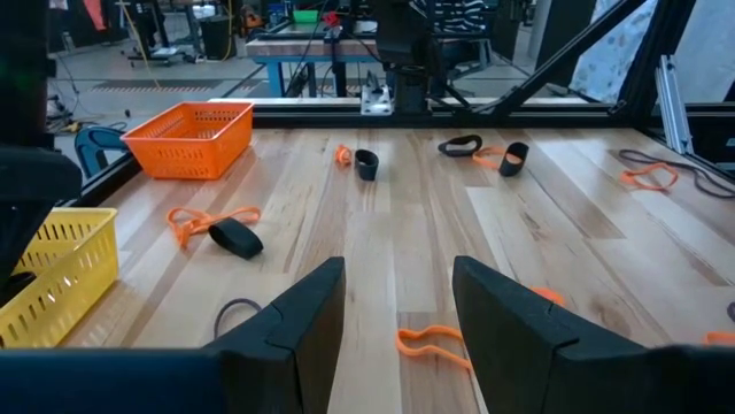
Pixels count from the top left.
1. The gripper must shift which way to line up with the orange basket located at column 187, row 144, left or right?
Left.
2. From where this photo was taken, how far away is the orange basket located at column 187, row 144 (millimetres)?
424 mm.
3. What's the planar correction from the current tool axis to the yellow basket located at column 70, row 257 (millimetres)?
Left: 208 mm, then down: 56 mm.
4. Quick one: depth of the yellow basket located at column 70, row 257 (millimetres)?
242 mm.
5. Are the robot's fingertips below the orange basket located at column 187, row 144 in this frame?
Yes.
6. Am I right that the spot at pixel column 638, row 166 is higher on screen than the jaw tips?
Yes.
